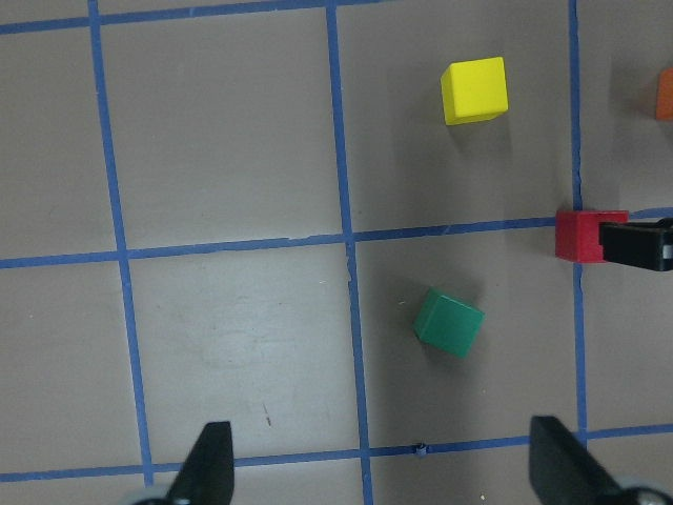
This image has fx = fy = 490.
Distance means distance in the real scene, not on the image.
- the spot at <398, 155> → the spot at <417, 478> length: 35.2 centimetres.
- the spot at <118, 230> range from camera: 51.0 centimetres.
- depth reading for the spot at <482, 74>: 44.7 centimetres.
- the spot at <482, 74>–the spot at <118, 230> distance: 39.3 centimetres.
